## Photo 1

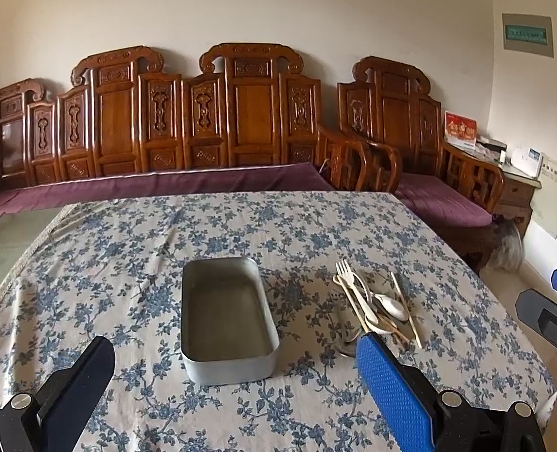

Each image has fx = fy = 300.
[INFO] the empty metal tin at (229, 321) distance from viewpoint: 43.6 centimetres
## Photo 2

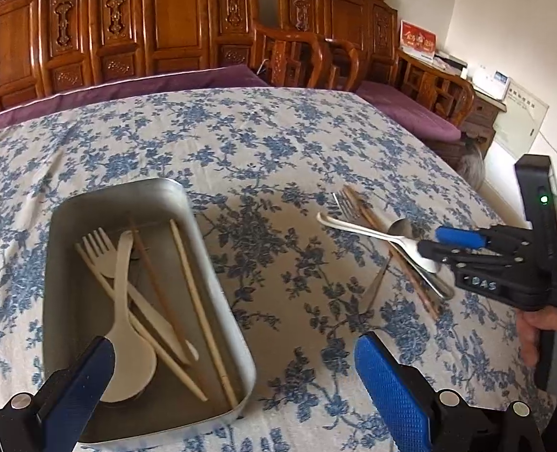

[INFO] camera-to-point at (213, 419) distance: 12.5 centimetres
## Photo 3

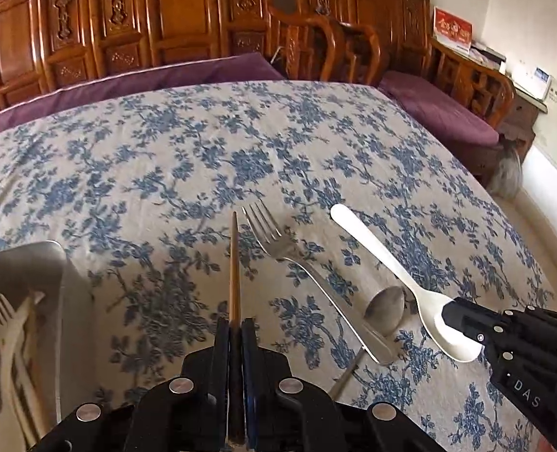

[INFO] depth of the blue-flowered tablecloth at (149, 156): 33.9 centimetres
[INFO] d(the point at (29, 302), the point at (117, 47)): 109.2 centimetres
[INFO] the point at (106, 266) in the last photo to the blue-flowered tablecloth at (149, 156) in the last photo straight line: 16.8 centimetres
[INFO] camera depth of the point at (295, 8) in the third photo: 99.9 centimetres
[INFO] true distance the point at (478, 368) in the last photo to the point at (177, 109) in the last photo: 51.3 centimetres
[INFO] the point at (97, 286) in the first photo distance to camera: 47.1 centimetres
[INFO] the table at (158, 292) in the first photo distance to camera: 47.9 centimetres
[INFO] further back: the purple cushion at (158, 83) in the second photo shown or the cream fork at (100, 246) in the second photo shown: The purple cushion
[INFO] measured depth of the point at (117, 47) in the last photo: 86.5 centimetres
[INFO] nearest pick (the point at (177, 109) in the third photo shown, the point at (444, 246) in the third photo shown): The point at (444, 246) in the third photo shown
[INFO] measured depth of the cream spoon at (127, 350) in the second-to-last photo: 17.0 centimetres
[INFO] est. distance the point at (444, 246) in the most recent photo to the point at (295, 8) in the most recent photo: 116.1 centimetres
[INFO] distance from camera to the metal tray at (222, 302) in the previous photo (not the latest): 18.6 centimetres
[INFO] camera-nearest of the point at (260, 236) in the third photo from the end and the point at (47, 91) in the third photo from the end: The point at (260, 236) in the third photo from the end
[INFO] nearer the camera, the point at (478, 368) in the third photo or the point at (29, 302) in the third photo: The point at (29, 302) in the third photo
